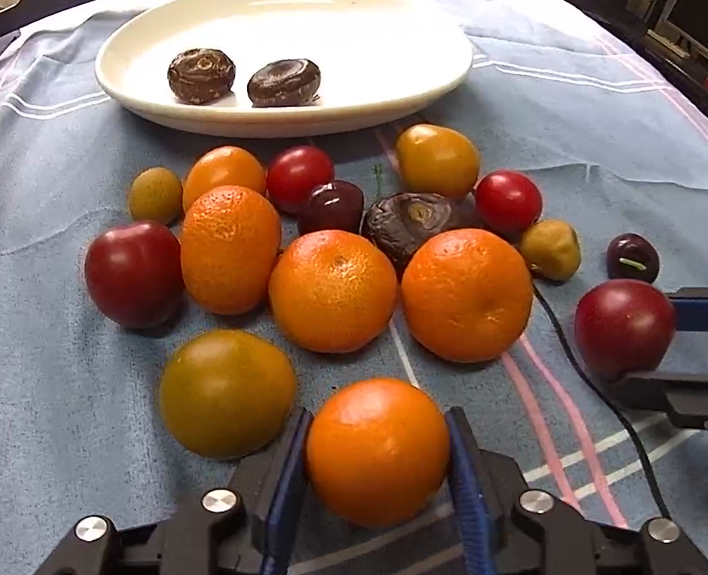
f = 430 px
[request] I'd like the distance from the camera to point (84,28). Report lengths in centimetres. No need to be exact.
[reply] 32
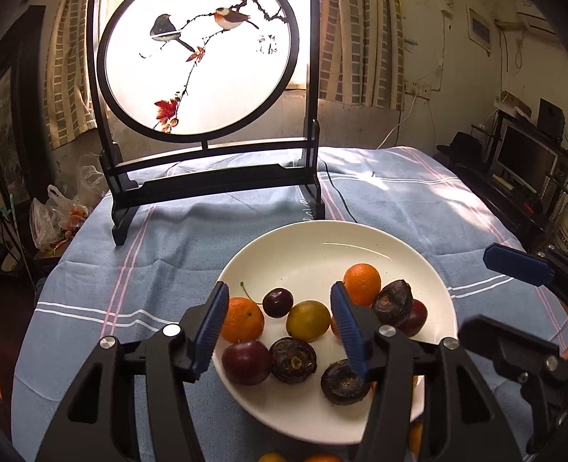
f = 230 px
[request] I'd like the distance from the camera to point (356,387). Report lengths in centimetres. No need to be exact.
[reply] 14
